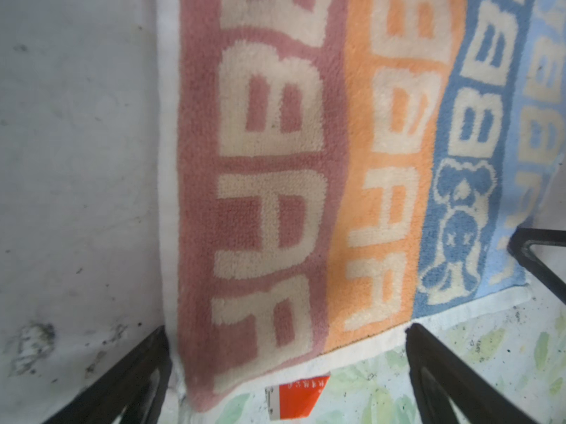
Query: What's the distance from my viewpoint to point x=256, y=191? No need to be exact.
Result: Approximately 9 centimeters.
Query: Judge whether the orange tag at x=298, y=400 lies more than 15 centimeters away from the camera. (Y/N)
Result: N.
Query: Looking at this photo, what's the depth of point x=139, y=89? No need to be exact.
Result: Approximately 8 centimeters.
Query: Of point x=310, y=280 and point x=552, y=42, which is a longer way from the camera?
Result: Point x=552, y=42.
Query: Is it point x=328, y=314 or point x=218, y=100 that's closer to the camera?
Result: Point x=218, y=100.
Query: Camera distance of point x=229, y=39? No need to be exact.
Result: Approximately 8 centimeters.
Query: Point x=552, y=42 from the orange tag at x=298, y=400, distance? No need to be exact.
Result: Approximately 24 centimeters.
